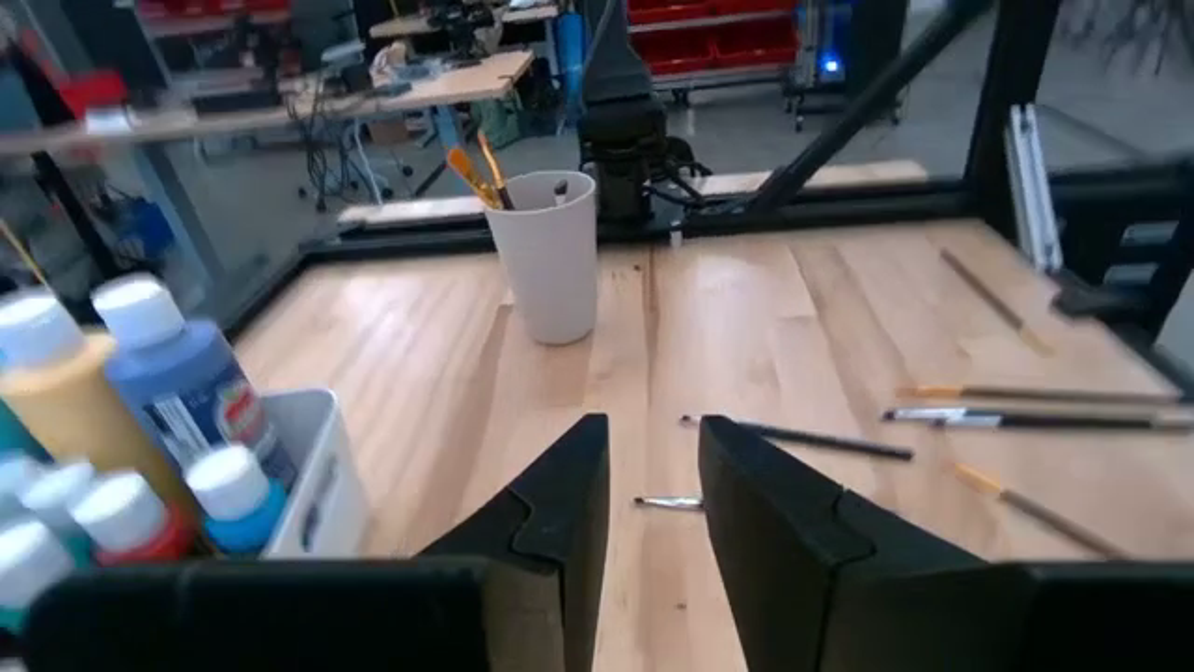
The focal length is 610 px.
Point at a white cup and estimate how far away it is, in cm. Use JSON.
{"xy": [545, 232], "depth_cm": 42.5}
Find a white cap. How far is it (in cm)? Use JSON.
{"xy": [226, 476], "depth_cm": 25.6}
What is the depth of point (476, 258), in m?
0.654
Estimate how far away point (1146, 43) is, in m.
3.775
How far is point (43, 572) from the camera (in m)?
0.239
